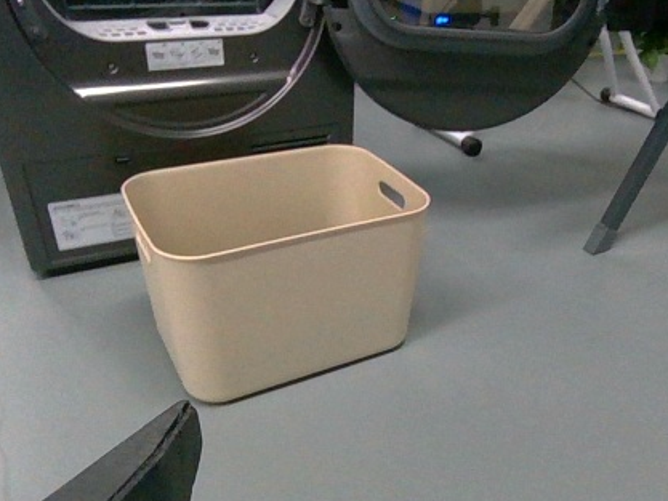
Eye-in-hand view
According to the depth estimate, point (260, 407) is 88.0cm from the camera.
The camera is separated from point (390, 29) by 107.9cm.
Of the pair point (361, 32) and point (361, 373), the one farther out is point (361, 32).
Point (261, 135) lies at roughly 114.3cm from the camera.
